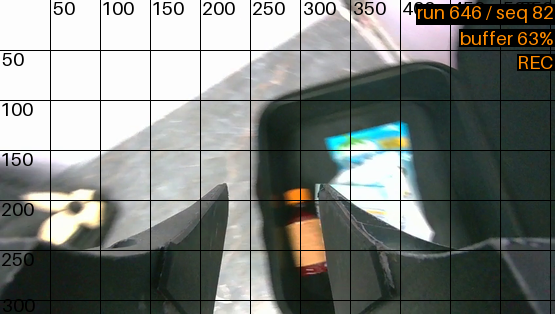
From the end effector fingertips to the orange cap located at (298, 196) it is 20.0 centimetres.
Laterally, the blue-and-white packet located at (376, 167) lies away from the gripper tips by 11.8 centimetres right.
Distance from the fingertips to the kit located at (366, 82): 22.6 centimetres.
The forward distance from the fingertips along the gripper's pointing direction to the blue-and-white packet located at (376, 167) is 11.7 centimetres.
